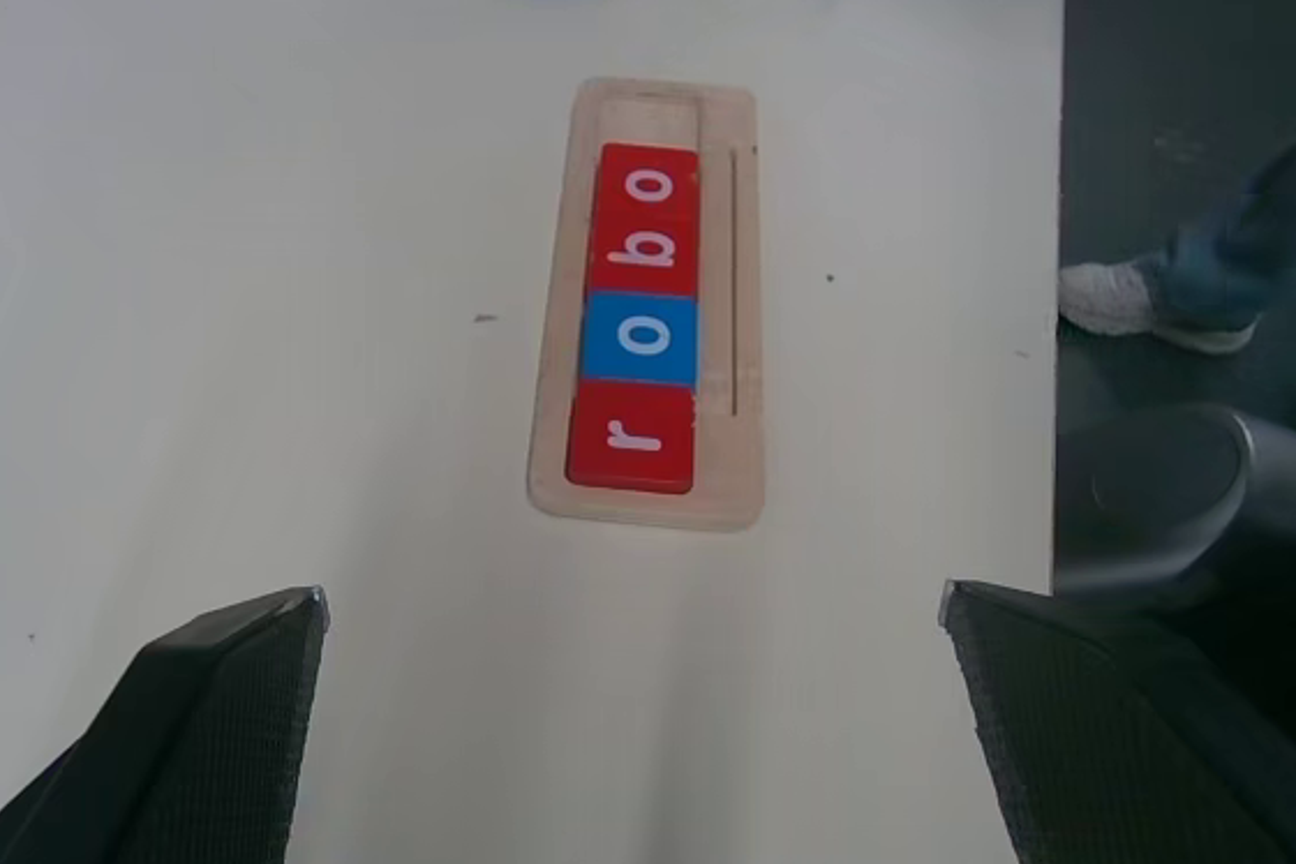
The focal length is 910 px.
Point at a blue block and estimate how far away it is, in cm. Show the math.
Pixel: (636, 336)
Edges: (586, 333), (696, 344)
Apparent size = √((696 − 586)² + (344 − 333)²) = 111 px
Actual size ≈ 3.2 cm
Distance = focal length × actual size / apparent size = 910 × 3.2 / 111 = 26.2 cm
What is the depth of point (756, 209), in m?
0.30
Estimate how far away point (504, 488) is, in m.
0.25
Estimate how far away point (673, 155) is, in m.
0.30
